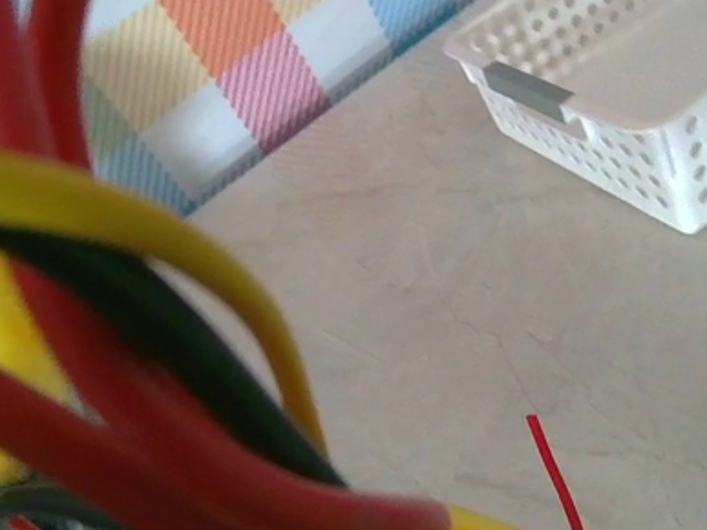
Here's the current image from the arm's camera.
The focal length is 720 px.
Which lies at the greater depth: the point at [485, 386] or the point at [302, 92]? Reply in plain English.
The point at [302, 92] is farther.

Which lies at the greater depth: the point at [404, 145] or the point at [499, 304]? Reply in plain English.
The point at [404, 145] is farther.

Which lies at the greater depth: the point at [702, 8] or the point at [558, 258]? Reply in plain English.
The point at [702, 8] is farther.

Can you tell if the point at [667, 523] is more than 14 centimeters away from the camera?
Yes

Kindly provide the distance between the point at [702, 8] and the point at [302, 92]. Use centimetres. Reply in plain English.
Somewhere around 38.0 centimeters.

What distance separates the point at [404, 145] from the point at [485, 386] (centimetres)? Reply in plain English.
It comes to 26.5 centimeters.

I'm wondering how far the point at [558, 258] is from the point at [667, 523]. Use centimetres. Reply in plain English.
That's roughly 17.0 centimeters.

